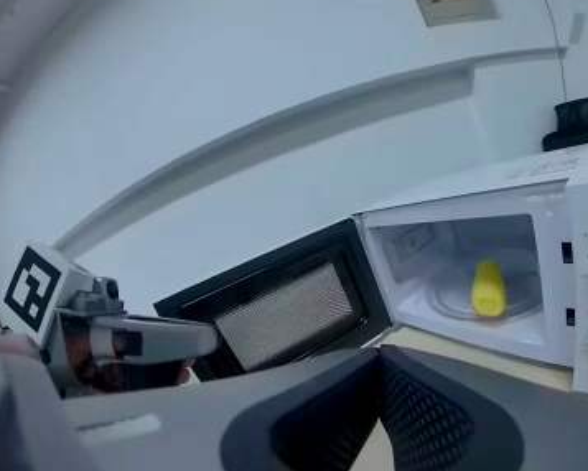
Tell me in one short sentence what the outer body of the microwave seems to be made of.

It seems to be made of white-painted metal.

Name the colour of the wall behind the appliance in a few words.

White or pale bluish-white

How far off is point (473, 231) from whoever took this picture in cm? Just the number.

48.8

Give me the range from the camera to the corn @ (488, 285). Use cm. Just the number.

27.8

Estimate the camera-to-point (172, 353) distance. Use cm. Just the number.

20.0

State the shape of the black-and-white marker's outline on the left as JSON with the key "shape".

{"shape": "square"}

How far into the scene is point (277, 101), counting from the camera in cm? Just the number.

110.2

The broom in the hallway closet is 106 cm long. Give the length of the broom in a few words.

106 cm

